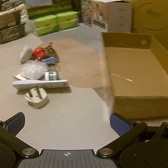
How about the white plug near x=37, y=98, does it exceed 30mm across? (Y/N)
Y.
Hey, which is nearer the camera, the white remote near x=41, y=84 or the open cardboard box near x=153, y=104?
The open cardboard box.
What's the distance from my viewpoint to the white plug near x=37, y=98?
288mm.
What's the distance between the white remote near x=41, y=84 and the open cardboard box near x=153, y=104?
251mm.
